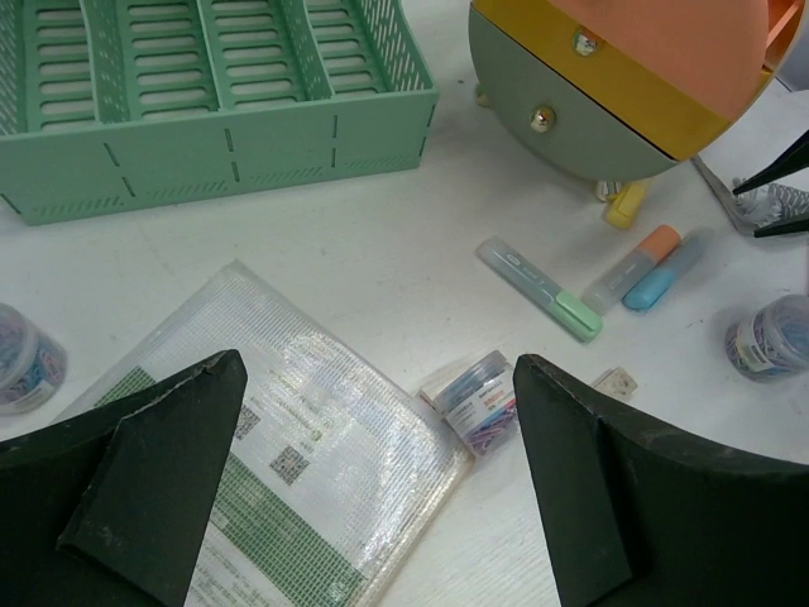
Suppose a fan blew on the orange-capped highlighter at pixel x=616, y=283 from the side that faces away from the centre of the picture. Which way would it get pushed, left or right?
=> Left
Suppose the green translucent highlighter at pixel x=498, y=256 is slid to the left in the camera's view while the gripper stays still. Relative to the gripper, is the green translucent highlighter at pixel x=498, y=256 moving toward it or away from it?
=> Toward it
After a top-bottom mirror of this image, would the orange-capped highlighter at pixel x=616, y=283 sit in the left or right half?
=> Right
